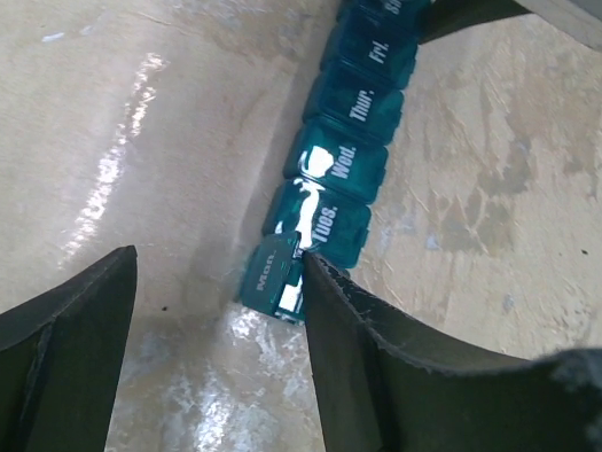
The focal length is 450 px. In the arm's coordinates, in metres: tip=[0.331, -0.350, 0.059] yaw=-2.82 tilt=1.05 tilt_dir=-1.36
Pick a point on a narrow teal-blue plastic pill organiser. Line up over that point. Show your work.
Narrow teal-blue plastic pill organiser: pixel (338, 157)
Spot straight below the gripper: (200, 264)
Error right in the picture ≈ 0.058 m
Error up in the picture ≈ 0.046 m
Picture right, in the arm's axes = (cos(yaw), sin(yaw)) = (cos(-2.82), sin(-2.82)) = (-0.949, -0.316)
Picture up, in the arm's axes = (-sin(yaw), cos(yaw)) = (0.316, -0.949)
Move = error right × picture right + error up × picture up = 0.058 × (-0.949, -0.316) + 0.046 × (0.316, -0.949) = (-0.041, -0.062) m
Goal = tip + move = (0.331, -0.350) + (-0.041, -0.062) = (0.290, -0.412) m
Distance to move = √((-0.041)² + (-0.062)²) = 0.074 m
Lined up to begin with (within 0.02 m)? 0.074 ≥ 0.02, so no
